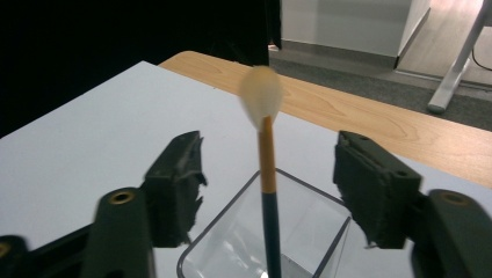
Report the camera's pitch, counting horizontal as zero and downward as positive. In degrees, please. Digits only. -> 44
